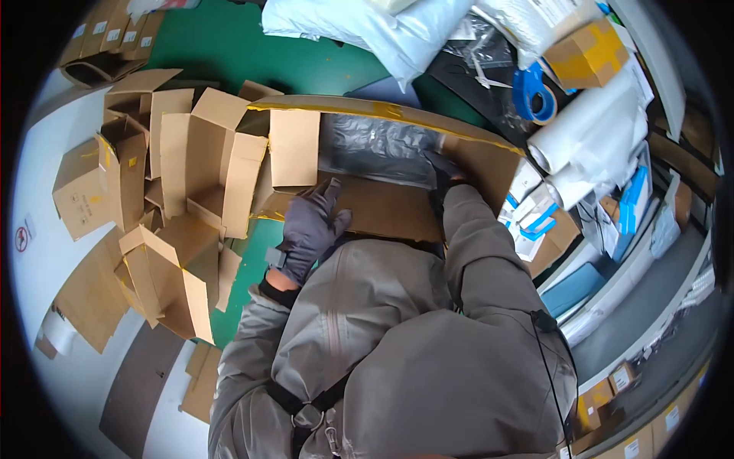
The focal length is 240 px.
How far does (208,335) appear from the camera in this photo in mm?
790

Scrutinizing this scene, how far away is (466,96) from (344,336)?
1.701 feet

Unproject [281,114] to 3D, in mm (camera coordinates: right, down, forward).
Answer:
(-208, -272, 457)

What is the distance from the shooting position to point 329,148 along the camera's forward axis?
0.721 metres

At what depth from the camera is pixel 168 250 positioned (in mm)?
548

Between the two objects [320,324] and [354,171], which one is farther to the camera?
[354,171]

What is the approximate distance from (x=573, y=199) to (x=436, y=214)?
1.280 feet

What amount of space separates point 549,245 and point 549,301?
1.357ft

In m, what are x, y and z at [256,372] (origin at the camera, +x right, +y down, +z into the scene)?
(-0.167, 0.200, 0.266)

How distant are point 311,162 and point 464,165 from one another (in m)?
0.379

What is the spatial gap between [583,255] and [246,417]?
1.720 metres

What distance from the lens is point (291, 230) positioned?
407mm

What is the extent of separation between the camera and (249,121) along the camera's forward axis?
2.086 feet

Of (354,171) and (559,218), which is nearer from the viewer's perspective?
(354,171)

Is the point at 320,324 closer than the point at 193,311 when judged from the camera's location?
Yes

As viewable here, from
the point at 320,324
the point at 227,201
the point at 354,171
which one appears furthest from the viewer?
the point at 227,201

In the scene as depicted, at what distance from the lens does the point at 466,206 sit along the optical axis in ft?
1.308

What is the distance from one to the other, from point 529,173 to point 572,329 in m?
0.983

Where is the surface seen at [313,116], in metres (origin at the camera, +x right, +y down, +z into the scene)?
(-0.136, -0.269, 0.482)

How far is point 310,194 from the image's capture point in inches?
17.66

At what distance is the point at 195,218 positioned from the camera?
2.758 ft

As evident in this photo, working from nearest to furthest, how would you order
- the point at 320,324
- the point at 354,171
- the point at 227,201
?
the point at 320,324
the point at 354,171
the point at 227,201

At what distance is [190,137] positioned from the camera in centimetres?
82.6
